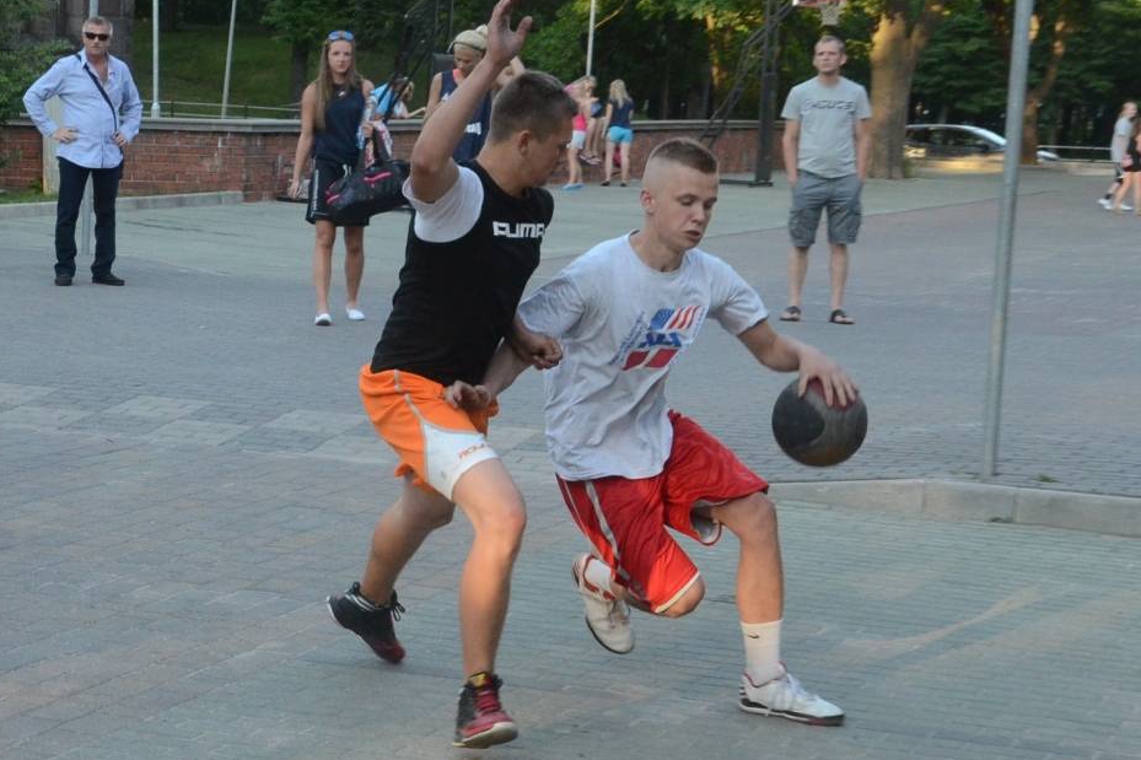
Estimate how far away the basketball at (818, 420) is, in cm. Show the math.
Endpoints: (771, 424), (868, 424)
Real size: about 26.6 cm
Size in pixels = 868 - 771 = 97 px
Focal length: about 1910 px
Depth = focal length * real size / size in pixels = 1910 * 26.6 / 97 = 523.8 cm
